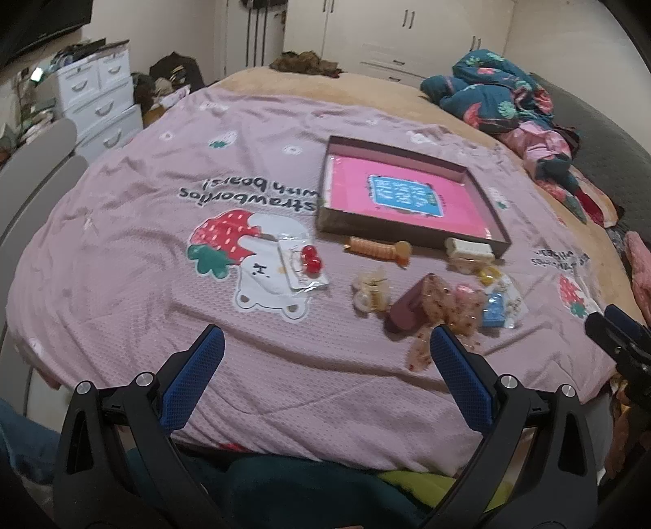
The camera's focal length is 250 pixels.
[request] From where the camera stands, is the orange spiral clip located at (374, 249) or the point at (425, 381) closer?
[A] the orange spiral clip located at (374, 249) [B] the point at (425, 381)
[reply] [B] the point at (425, 381)
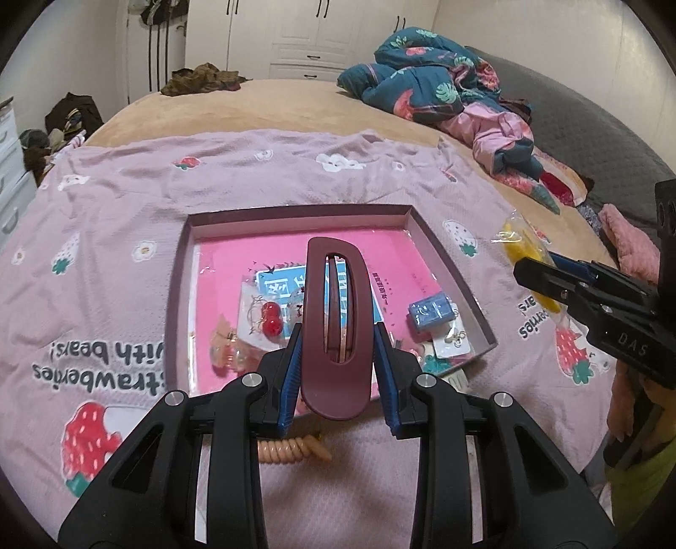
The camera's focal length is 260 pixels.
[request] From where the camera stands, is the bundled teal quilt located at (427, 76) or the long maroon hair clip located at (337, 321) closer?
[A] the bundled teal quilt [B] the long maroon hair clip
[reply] [B] the long maroon hair clip
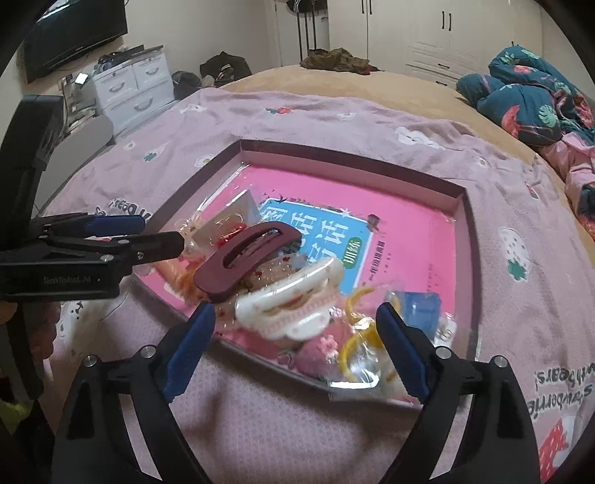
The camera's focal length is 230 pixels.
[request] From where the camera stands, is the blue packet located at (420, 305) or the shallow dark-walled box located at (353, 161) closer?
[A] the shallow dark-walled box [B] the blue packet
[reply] [B] the blue packet
